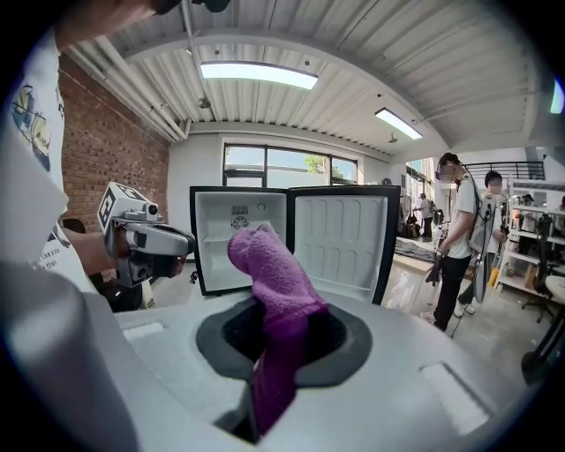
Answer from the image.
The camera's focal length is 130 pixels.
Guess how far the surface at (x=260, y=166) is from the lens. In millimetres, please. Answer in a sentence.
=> The depth of the surface at (x=260, y=166) is 2816mm.
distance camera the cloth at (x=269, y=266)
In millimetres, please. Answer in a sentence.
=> The depth of the cloth at (x=269, y=266) is 93mm.
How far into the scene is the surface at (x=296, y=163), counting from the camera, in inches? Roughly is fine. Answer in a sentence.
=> The surface at (x=296, y=163) appears at a camera distance of 120in.
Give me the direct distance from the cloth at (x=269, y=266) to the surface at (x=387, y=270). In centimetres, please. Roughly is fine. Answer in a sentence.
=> Measured point to point, the cloth at (x=269, y=266) and the surface at (x=387, y=270) are 46cm apart.
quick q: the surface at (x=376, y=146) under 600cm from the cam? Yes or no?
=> yes
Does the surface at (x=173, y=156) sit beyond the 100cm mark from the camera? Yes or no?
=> yes
